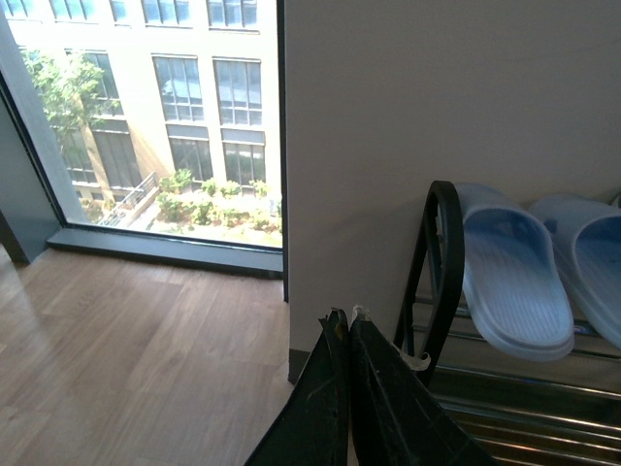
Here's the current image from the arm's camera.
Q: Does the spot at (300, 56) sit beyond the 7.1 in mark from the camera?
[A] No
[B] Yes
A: B
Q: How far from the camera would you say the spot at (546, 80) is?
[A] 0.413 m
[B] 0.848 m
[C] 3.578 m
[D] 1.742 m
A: A
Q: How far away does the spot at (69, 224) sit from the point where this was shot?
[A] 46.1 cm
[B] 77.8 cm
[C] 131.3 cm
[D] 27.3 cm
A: C
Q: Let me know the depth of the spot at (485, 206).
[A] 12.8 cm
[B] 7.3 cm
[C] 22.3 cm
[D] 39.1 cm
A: D
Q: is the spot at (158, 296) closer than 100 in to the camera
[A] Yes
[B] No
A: A
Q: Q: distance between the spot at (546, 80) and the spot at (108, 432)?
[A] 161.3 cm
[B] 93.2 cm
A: B
